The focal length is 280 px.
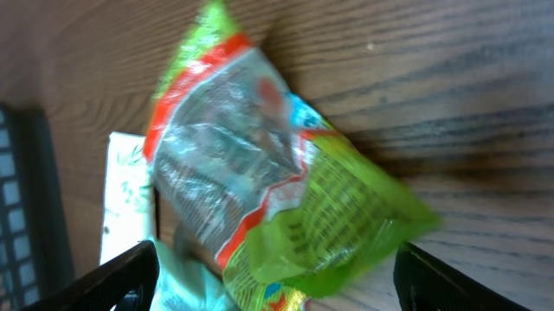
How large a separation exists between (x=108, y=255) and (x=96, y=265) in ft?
0.479

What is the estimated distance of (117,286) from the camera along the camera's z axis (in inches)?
2.83

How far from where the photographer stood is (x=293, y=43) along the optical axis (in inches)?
6.07

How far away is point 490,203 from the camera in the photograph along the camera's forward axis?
0.368ft

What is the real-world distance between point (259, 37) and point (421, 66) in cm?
9.2

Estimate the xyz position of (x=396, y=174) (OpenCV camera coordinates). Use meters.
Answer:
(0.057, 0.010, 0.132)

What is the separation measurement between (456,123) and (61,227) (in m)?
0.503

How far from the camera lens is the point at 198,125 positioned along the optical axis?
0.452 ft

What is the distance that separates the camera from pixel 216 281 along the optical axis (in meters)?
0.215

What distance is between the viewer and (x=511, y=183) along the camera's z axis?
0.108 metres

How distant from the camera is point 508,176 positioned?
10.8cm

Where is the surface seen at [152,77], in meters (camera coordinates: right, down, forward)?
(-0.103, -0.065, 0.237)

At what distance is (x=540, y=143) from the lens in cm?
10.1

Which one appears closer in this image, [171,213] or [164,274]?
[164,274]

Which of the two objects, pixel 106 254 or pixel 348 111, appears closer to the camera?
pixel 348 111

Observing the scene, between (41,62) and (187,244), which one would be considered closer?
(187,244)

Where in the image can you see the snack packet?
(277, 199)

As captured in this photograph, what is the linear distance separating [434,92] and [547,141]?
1.64 inches
